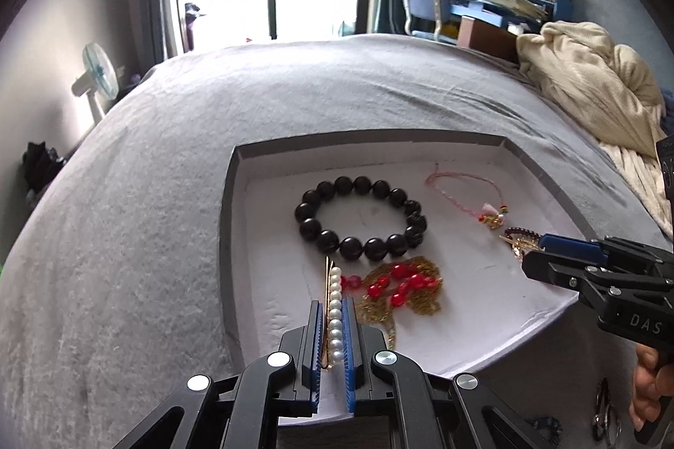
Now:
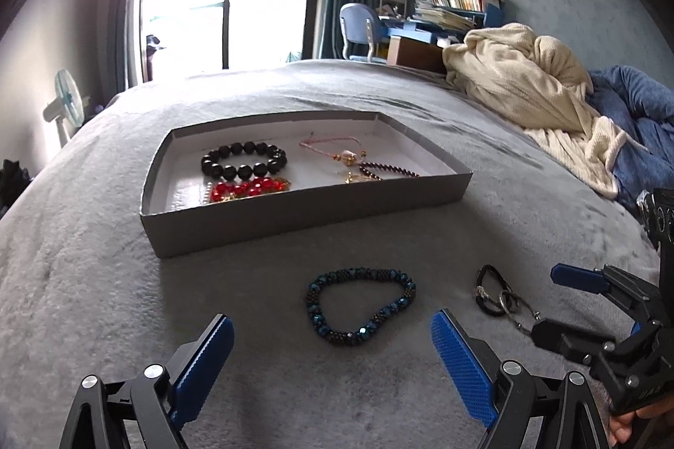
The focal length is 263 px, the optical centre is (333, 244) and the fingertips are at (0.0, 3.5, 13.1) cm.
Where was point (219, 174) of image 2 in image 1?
[334, 247]
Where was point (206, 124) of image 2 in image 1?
[290, 139]
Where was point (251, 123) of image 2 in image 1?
[356, 142]
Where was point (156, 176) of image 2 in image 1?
[229, 247]
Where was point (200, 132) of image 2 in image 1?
[281, 150]
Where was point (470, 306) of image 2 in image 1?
[588, 435]
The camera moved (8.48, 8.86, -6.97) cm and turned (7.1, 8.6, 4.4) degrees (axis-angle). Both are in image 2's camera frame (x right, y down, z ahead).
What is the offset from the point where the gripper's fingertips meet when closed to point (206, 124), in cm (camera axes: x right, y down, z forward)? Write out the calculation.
In image 1: (290, 139)
Lens distortion: too large to triangulate
Depth: about 26.4 cm
Right of the camera: about -15.2 cm
Down from the camera: about -14.4 cm
Offset = (right, down, depth) - fingertips = (-15.2, -14.4, 26.4) - (0.0, 3.5, 13.1) = (-15.2, -17.9, 13.3) cm
Would closing now pinch that exact spot? no
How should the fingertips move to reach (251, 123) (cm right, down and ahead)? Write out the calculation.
In image 1: (356, 142)
Lens distortion: too large to triangulate
Depth: about 29.0 cm
Right of the camera: about -10.2 cm
Down from the camera: about -14.9 cm
Offset = (right, down, depth) - fingertips = (-10.2, -14.9, 29.0) - (0.0, 3.5, 13.1) = (-10.2, -18.4, 15.9) cm
Would closing now pinch that exact spot? no
